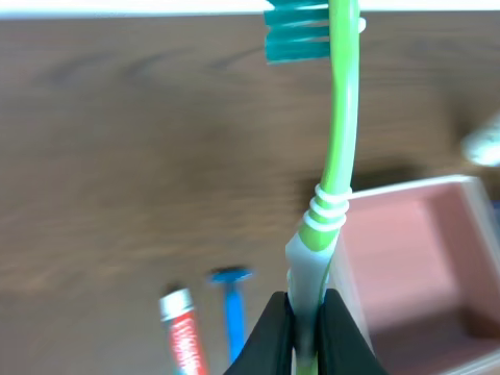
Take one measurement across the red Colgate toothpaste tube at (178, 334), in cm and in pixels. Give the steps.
Actual size ≈ 2.8 cm
Endpoints: (169, 337), (196, 331)
Size in pixels = √((196 − 169)² + (337 − 331)²) = 28 px
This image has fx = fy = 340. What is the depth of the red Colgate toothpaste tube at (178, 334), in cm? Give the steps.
Distance = focal length × actual size ÷ size in pixels = 340 × 2.8 ÷ 28 = 34.0 cm
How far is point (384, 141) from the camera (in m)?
0.499
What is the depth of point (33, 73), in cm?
39.9
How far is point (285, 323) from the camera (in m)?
0.080
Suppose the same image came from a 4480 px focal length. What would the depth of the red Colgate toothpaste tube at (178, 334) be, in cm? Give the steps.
Distance = focal length × actual size ÷ size in pixels = 4480 × 2.8 ÷ 28 = 448.0 cm
